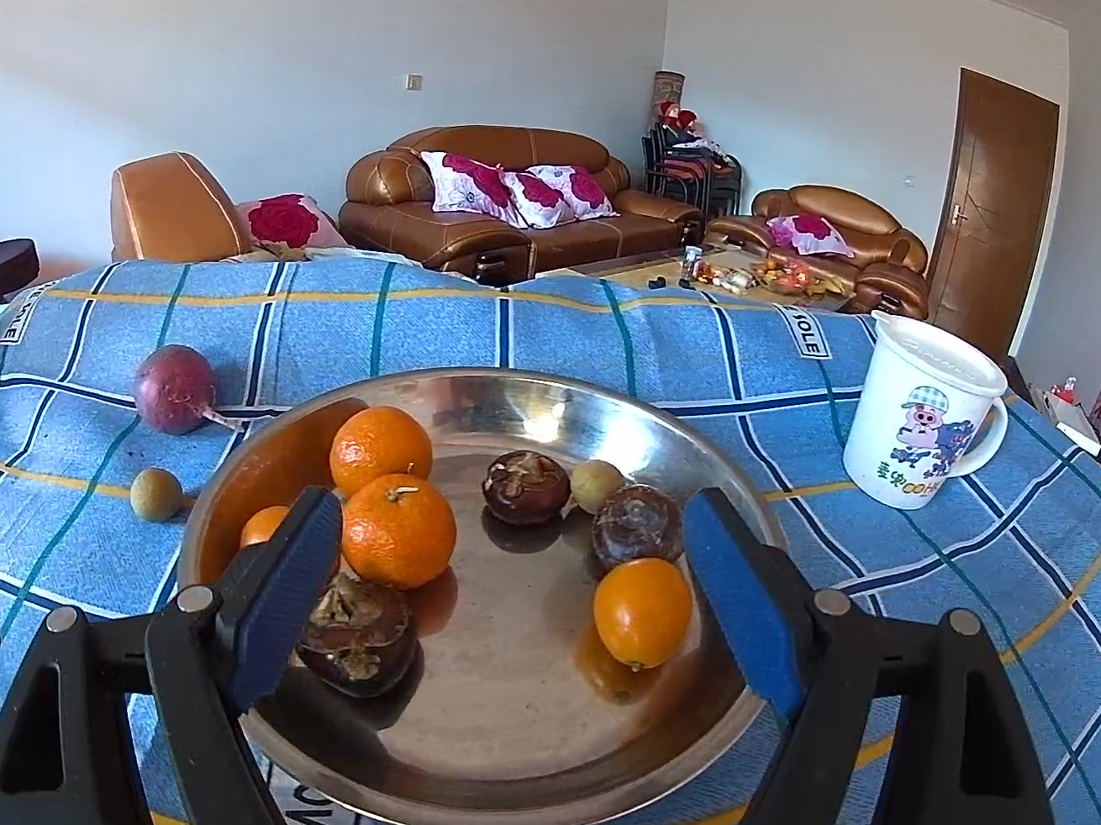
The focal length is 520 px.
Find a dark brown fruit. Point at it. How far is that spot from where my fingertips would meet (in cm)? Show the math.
Where the fingertips would meet: pixel (514, 496), depth ≈ 12.9 cm
Dark brown fruit: pixel (525, 486), depth ≈ 22.6 cm
Ahead = object depth − fingertip depth = 22.6 − 12.9 = 9.7 cm
Right of the fingertips ≈ 0.6 cm
Down from the fingertips ≈ 2.3 cm
Straight-line distance = √(ahead² + right² + down²) = √(9.7² + 0.6² + 2.3²) = 10.0 cm
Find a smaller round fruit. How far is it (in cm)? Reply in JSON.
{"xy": [641, 600], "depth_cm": 16.0}
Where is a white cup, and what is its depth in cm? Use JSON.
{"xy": [931, 387], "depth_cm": 21.2}
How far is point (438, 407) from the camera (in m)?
0.276
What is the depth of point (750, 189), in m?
3.725
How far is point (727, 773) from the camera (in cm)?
11.7
